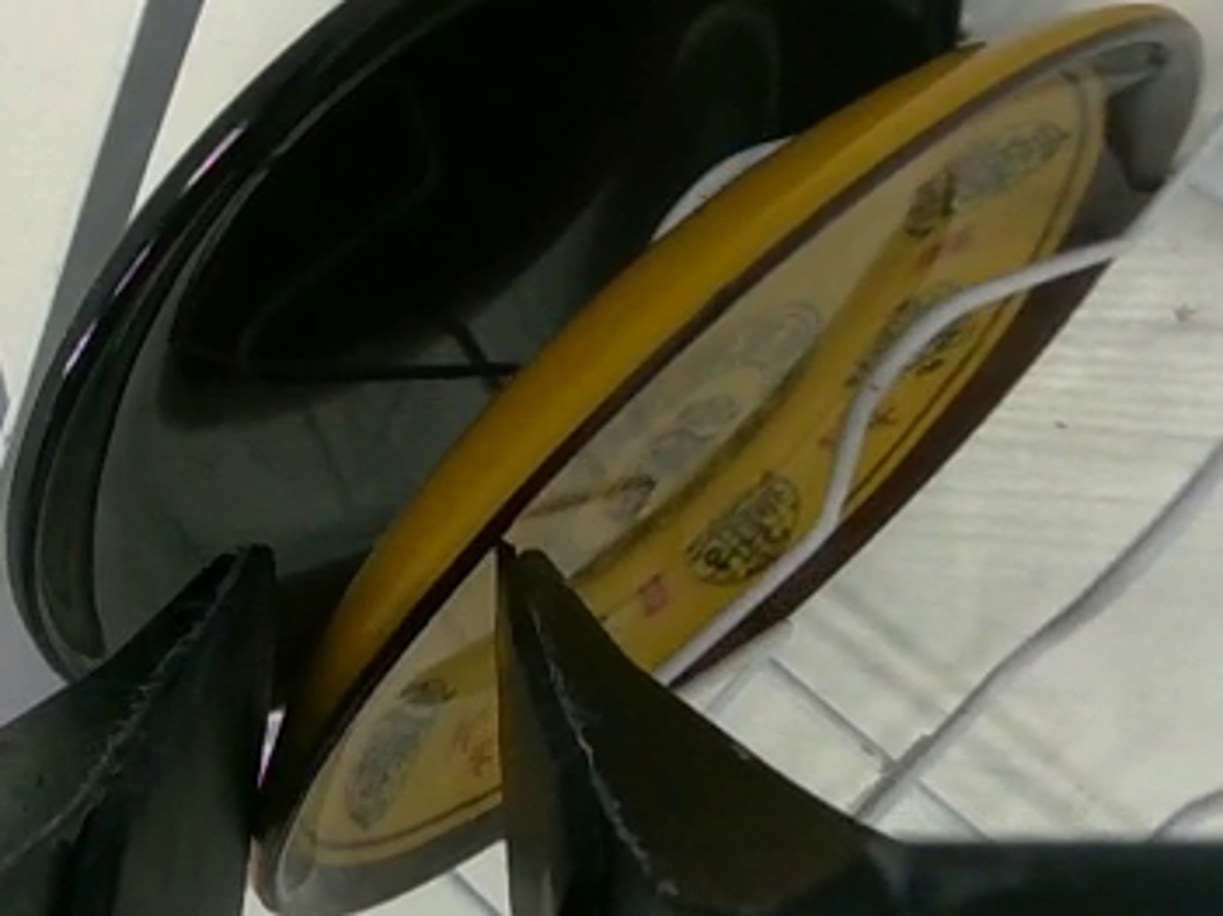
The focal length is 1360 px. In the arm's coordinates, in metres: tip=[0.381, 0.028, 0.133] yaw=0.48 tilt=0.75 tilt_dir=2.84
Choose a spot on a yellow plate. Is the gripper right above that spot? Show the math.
Yellow plate: pixel (656, 454)
Spot straight below the gripper: (376, 628)
Gap right in the image ≈ 0.011 m
Gap up in the image ≈ 0.007 m
Image right, in the arm's axes = (cos(yaw), sin(yaw)) = (cos(0.48), sin(0.48)) = (0.887, 0.462)
Image up, in the arm's axes = (-sin(yaw), cos(yaw)) = (-0.462, 0.887)
Move = gap right × image right + gap up × image up = 0.011 × (0.887, 0.462) + 0.007 × (-0.462, 0.887) = (0.007, 0.011) m
Target = tip + move = (0.381, 0.028) + (0.007, 0.011) = (0.388, 0.039) m
Distance to move = √(0.007² + 0.011²) = 0.013 m
Lined up (within 0.02 m)? 0.013 < 0.02, so yes
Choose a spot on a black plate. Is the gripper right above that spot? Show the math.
Black plate: pixel (632, 26)
Spot straight below the gripper: (376, 628)
Gap right in the image ≈ 0.010 m
Gap up in the image ≈ 0.062 m
Image right, in the arm's axes = (cos(yaw), sin(yaw)) = (cos(0.48), sin(0.48)) = (0.887, 0.462)
Image up, in the arm's axes = (-sin(yaw), cos(yaw)) = (-0.462, 0.887)
Move = gap right × image right + gap up × image up = 0.010 × (0.887, 0.462) + 0.062 × (-0.462, 0.887) = (-0.020, 0.060) m
Target = tip + move = (0.381, 0.028) + (-0.020, 0.060) = (0.361, 0.088) m
Distance to move = √((-0.020)² + 0.060²) = 0.063 m
Lined up (within 0.02 m)? 0.063 ≥ 0.02, so no
